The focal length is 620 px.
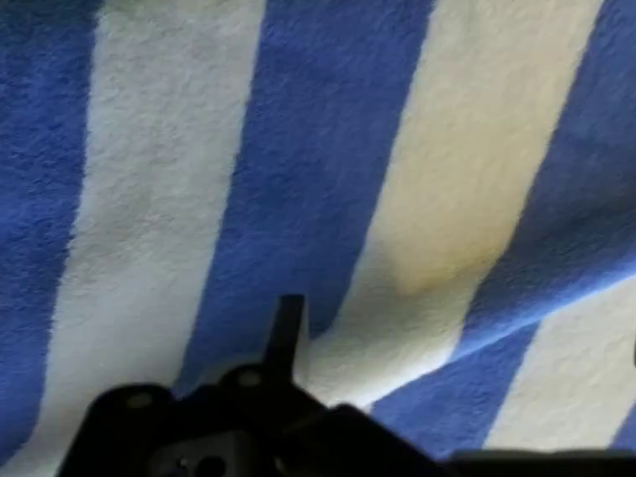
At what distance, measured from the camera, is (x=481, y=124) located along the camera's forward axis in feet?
0.897

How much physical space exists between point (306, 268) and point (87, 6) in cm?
14.9

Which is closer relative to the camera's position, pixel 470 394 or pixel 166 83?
pixel 166 83

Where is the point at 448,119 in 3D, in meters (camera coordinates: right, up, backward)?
(0.059, 0.054, -0.273)

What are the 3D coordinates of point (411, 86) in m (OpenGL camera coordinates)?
(0.041, 0.067, -0.268)

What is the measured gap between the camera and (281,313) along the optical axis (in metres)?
0.146

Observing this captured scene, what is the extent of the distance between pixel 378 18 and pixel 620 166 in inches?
5.13

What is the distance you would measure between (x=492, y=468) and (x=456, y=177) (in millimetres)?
204

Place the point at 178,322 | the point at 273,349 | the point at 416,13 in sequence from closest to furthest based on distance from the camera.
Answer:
the point at 273,349, the point at 416,13, the point at 178,322

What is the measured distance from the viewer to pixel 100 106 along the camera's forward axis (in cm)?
27.7

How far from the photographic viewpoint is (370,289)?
0.995 feet

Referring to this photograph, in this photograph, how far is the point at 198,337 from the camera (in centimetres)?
32.0

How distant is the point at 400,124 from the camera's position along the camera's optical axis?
0.275 m

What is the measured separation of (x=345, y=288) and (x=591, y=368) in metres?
0.138

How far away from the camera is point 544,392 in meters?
0.324

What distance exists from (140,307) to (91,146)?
8.3 centimetres

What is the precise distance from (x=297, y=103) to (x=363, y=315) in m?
0.106

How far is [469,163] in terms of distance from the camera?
0.280 metres

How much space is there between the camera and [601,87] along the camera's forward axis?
266mm

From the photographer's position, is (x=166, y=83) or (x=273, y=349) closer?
(x=273, y=349)

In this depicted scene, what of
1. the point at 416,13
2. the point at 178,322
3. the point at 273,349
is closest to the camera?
the point at 273,349

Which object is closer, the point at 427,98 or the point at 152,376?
the point at 427,98

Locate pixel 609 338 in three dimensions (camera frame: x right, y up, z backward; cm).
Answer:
(15.0, -5.1, -30.8)
